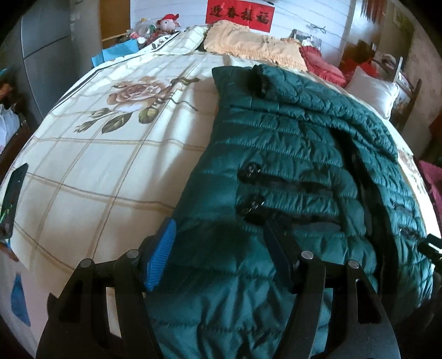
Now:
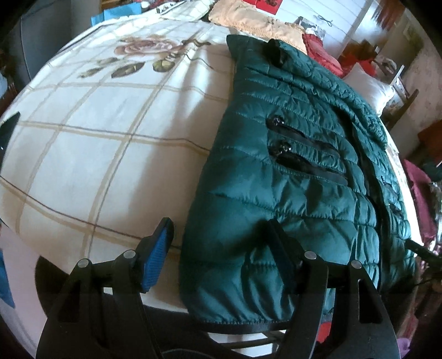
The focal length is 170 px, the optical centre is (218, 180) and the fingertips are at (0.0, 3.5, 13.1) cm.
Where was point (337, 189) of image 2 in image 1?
[321, 243]
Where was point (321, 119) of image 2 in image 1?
[312, 152]
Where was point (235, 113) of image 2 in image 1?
[201, 172]
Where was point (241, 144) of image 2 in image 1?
[198, 212]
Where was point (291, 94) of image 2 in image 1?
[276, 127]
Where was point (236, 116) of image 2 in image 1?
[201, 176]
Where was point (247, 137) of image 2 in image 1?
[208, 201]
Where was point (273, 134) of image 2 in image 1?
[244, 188]
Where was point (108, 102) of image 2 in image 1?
[97, 162]
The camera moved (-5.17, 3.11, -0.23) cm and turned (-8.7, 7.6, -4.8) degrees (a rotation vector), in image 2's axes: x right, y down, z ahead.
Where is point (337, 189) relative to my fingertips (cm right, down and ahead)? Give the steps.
Match in image 1: (321, 243)
Lens distortion: too large to triangulate
Depth ≈ 13.8 cm
Right of the camera ≈ 11.8 cm
Down from the camera ≈ 0.9 cm
Offset = (right, down, depth) − fingertips = (11.8, 0.9, 13.8) − (0.0, 3.5, 13.1) = (11.8, -2.6, 0.7) cm
Would the fingertips close on that exact spot? no
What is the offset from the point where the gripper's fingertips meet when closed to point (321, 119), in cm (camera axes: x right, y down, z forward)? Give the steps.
Match in image 1: (312, 152)
Lens distortion: too large to triangulate
Depth ≈ 20.6 cm
Right of the camera ≈ 15.1 cm
Down from the camera ≈ -8.9 cm
Offset = (right, down, depth) − fingertips = (15.1, -8.9, 20.6) − (0.0, 3.5, 13.1) = (15.1, -12.4, 7.5) cm
Would the fingertips close on that exact spot? no
